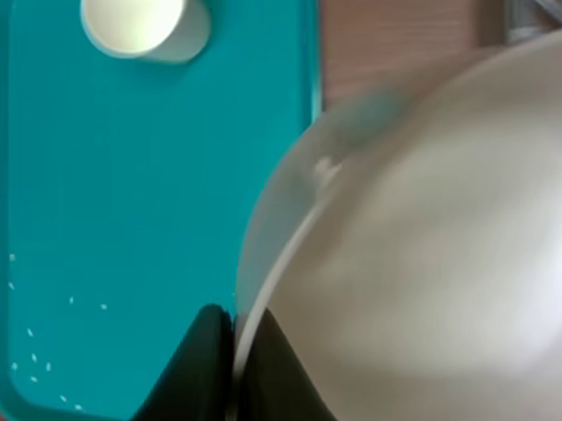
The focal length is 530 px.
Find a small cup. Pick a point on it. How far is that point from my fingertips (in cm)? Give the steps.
Where the fingertips would meet: at (232, 334), depth ≈ 9.5 cm
Small cup: at (143, 8), depth ≈ 35.3 cm
Ahead = object depth - fingertip depth = 35.3 - 9.5 = 25.8 cm
Right of the fingertips ≈ -6.0 cm
Down from the fingertips ≈ -12.4 cm
Distance = √(ahead² + right² + down²) = √(25.8² + (-6.0)² + (-12.4)²) = 29.2 cm
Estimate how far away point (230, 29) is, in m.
0.42
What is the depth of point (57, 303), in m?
0.46
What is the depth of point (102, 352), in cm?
44.5
